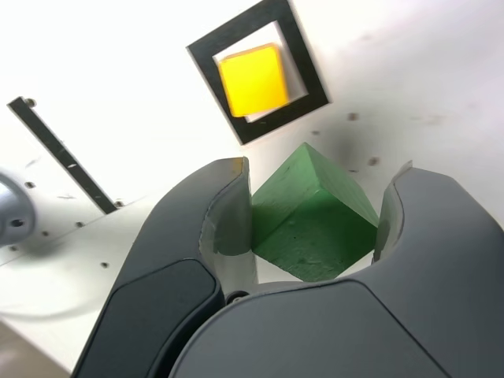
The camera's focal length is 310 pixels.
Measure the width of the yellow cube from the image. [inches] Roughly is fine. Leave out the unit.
2
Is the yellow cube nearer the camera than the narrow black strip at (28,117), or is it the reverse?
yellow cube
